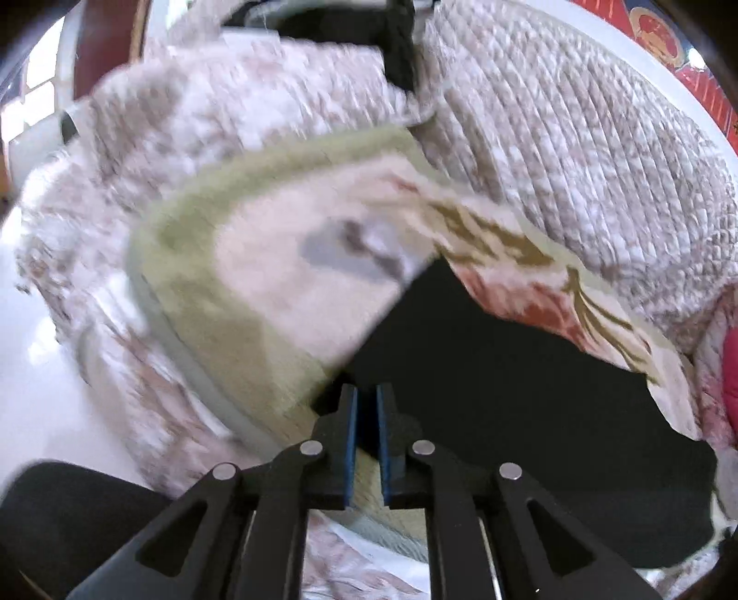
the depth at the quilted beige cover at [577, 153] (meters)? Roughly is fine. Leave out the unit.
0.34
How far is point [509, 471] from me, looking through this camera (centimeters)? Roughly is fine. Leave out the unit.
6
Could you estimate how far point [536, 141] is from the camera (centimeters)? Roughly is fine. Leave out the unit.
36
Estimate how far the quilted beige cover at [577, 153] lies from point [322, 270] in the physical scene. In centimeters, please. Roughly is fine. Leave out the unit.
52
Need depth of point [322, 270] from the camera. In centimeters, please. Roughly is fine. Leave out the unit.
18
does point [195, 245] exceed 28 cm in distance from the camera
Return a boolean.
false
